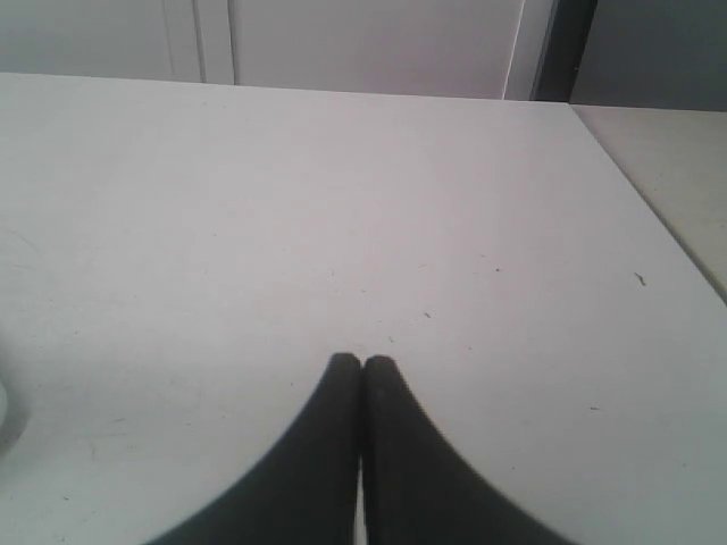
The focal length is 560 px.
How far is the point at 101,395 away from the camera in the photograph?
31.5cm

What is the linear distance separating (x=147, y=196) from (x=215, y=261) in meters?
0.115

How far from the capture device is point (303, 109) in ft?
2.160

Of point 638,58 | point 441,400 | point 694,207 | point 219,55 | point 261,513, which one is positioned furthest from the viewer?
point 219,55

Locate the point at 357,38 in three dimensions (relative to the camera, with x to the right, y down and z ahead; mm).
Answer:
(-9, -423, 1128)

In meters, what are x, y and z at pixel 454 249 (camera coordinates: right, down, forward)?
(0.074, 0.000, 0.446)

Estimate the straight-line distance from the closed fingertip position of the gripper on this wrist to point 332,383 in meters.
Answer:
0.019

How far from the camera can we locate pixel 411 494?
6.9 centimetres

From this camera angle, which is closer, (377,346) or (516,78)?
(377,346)

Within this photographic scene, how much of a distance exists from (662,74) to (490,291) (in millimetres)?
829

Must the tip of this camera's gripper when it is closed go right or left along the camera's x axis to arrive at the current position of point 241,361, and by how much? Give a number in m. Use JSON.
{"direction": "left", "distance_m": 0.073}

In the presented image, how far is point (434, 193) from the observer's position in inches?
20.28

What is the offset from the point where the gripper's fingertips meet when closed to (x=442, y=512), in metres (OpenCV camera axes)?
(0.010, -0.001, -0.055)

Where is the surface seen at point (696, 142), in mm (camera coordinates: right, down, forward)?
(381, -121, 644)

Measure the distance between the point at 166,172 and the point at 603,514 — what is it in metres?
0.438

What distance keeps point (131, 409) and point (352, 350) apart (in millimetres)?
130

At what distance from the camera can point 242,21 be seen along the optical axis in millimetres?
1113

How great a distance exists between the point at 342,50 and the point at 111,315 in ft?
2.962

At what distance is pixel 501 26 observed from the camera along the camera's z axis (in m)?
1.104

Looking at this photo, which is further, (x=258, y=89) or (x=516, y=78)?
(x=516, y=78)

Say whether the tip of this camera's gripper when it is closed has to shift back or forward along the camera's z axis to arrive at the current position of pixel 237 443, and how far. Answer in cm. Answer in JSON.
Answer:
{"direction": "forward", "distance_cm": 17.5}

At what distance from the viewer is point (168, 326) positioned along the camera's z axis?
0.361 m

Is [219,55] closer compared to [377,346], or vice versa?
[377,346]

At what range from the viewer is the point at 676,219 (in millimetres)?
503

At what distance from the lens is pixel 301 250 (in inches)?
17.10

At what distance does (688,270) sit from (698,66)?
73.0cm

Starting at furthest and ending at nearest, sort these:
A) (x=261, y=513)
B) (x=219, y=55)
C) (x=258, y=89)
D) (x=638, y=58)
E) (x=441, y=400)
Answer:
(x=219, y=55), (x=638, y=58), (x=258, y=89), (x=441, y=400), (x=261, y=513)
